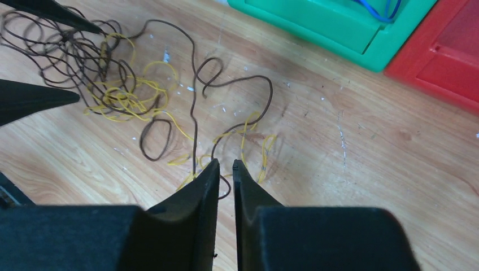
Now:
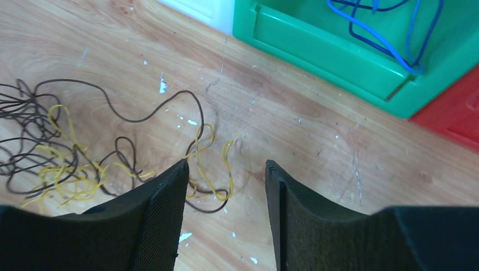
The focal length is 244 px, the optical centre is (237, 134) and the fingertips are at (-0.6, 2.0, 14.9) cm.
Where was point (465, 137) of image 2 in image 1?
[432, 84]
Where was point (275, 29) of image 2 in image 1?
out of view
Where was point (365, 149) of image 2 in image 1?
[348, 110]
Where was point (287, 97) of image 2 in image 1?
[277, 64]
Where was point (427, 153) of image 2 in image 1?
[406, 112]
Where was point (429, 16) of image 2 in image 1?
out of view
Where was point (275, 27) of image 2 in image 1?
out of view
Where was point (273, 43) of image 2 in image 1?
[263, 6]
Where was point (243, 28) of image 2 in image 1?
out of view
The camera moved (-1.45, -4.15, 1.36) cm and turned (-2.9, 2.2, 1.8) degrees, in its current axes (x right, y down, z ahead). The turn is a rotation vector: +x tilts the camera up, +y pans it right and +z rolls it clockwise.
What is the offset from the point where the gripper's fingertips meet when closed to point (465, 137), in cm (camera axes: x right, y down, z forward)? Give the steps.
Match in image 1: (432, 84)
Lens distortion: small
With the camera's turn undone = (432, 84) rotated by (2.9, -2.2, -1.8) degrees = (418, 67)
Disparity in y = 67 - 137 = -70 px
Pixels from centre = 67 - 134 = -67 px
Depth = (focal length · move down - pixels from centre · move ahead) / disparity = (244 · (-4.15) - (-67) · 1.36) / (-70) = (-1012.6 - (-91.12)) / (-70) = -921.48 / (-70) = 13.2 cm
Right of the camera ≈ 12.5 cm
Down from the camera ≈ 0.2 cm
Offset = (right, down, depth) - fingertips = (12.5, 0.2, 13.2) - (-0.6, 2.0, 14.9) = (13.1, -1.8, -1.7) cm
Between the fingers? no
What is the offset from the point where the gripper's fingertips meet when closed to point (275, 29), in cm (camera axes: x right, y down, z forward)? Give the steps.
Match in image 1: out of view, so can't triangulate
Estimated depth ≈ 14.5 cm
Right of the camera = (x - centre x) · depth / focal length = (275 - 237) · 14.5 / 244 = 2.3 cm
Down from the camera = (y - centre y) · depth / focal length = (29 - 134) · 14.5 / 244 = -6.2 cm
Offset = (right, down, depth) - fingertips = (2.3, -6.2, 14.5) - (-0.6, 2.0, 14.9) = (2.9, -8.2, -0.4) cm
Between the fingers? no
